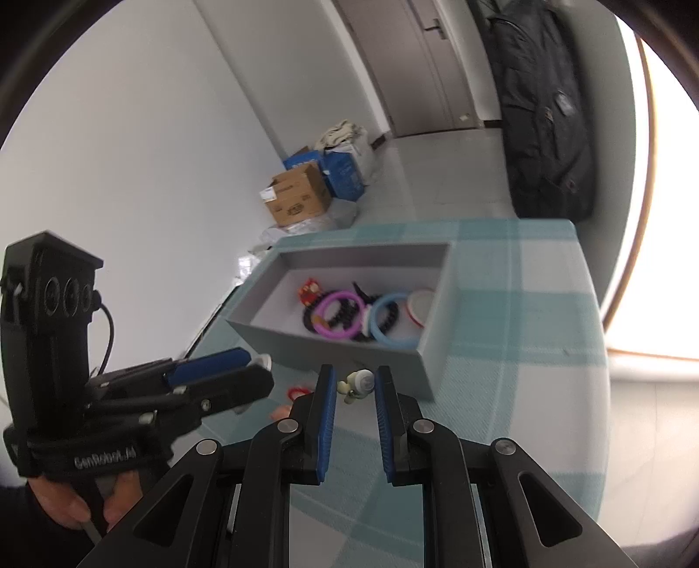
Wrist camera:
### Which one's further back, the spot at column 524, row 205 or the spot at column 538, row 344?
spot at column 524, row 205

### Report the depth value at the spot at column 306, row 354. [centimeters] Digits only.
19.5

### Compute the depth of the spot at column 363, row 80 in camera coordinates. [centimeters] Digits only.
182.4

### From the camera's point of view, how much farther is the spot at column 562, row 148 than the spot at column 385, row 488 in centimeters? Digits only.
12.4

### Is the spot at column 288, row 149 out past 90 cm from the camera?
yes

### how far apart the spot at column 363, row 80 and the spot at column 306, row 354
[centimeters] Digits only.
262.8

